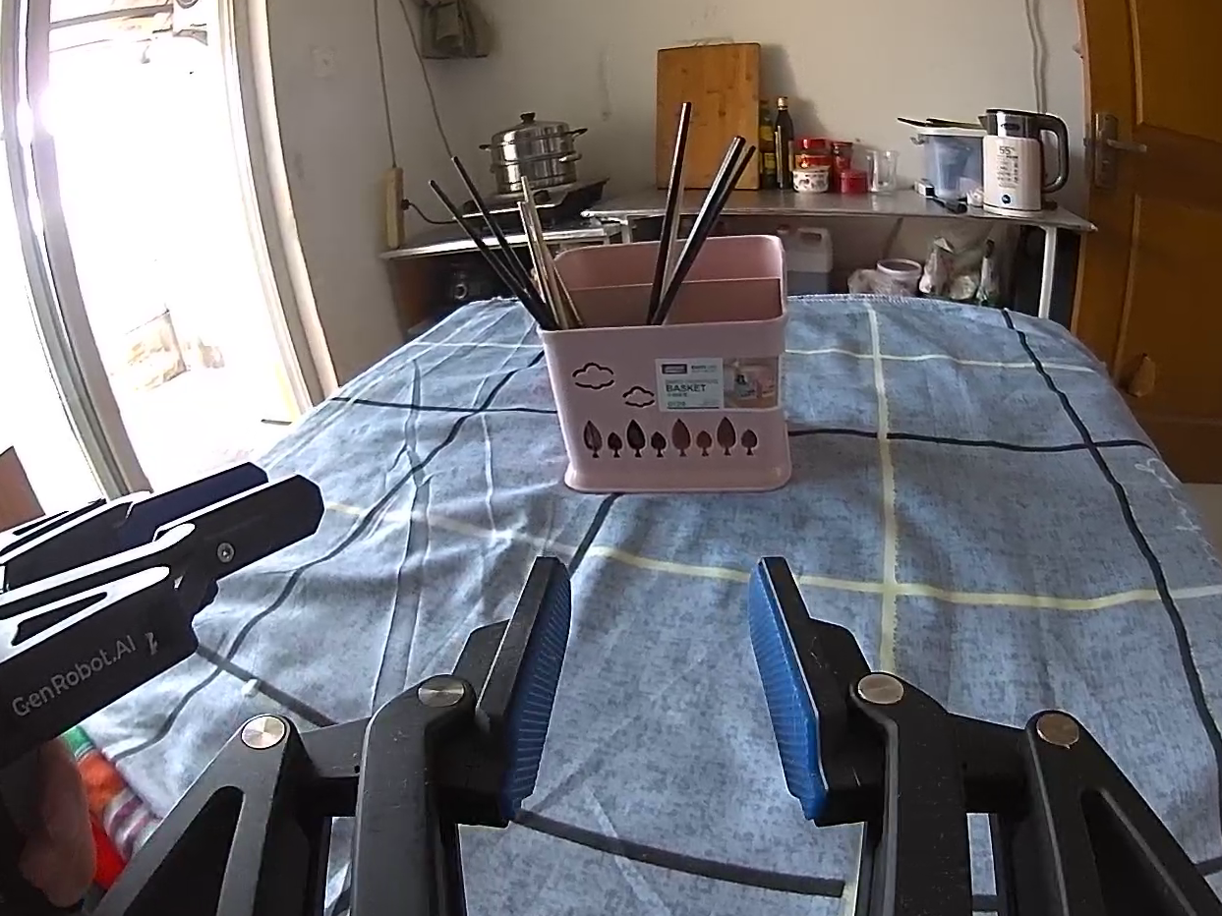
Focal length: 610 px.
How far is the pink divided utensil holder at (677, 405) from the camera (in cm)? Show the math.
True span ≈ 13.7 cm
Edge pixels: (550, 369), (782, 362)
Apparent span = √((782 - 550)² + (369 - 362)²) = 232 px
Distance from the camera = focal length · true span / apparent span = 610 · 13.7 / 232 = 36.0 cm
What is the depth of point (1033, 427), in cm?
39.1
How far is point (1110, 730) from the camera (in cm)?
17.6
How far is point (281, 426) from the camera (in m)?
2.039
